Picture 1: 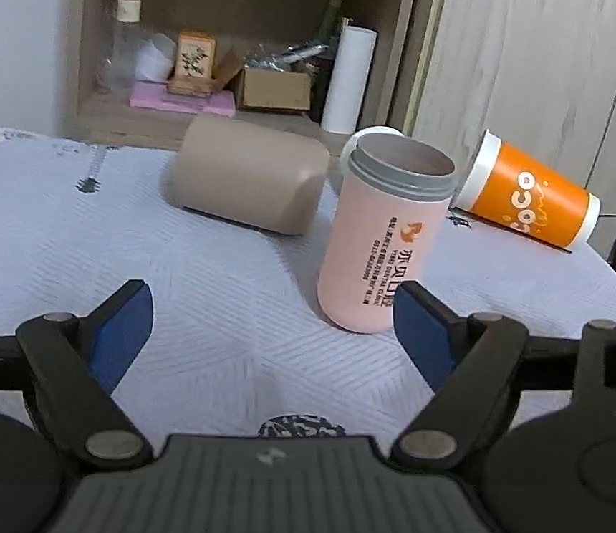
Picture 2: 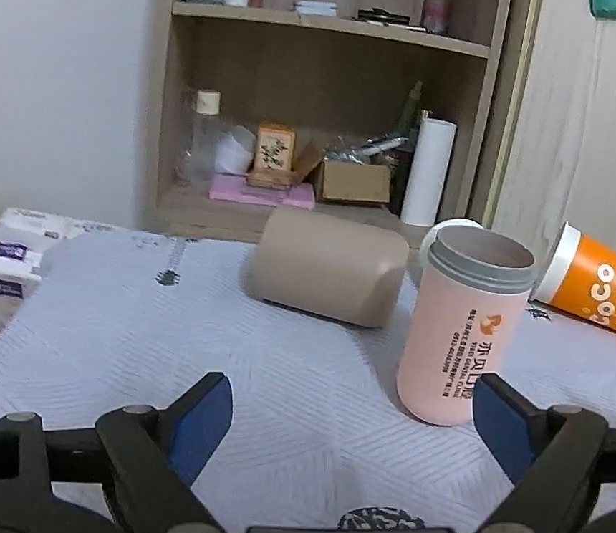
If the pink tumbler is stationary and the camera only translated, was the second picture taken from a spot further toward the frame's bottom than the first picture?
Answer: No.
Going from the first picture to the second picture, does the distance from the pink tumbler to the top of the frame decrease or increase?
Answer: Increase.
